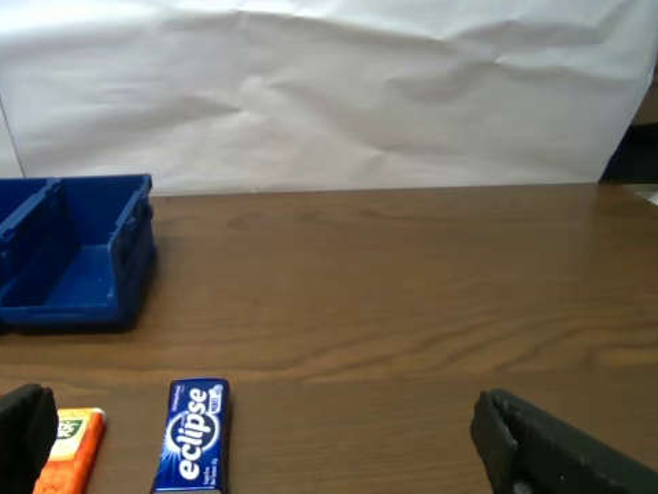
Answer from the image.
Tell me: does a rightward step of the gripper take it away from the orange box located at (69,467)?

Yes

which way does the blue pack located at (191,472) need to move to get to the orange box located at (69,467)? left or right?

Left

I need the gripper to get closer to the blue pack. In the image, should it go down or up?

Down

